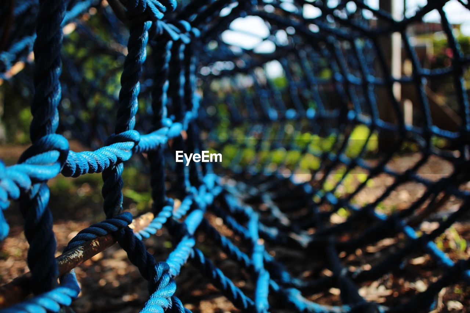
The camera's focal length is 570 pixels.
1. What's the actual width across the rope knot seen at (47, 151)? [cm] Spell it out.
Four centimetres
2. What's the depth of the rope knot seen at (47, 151) in this frame? [cm] Spell it out.
Forty-two centimetres
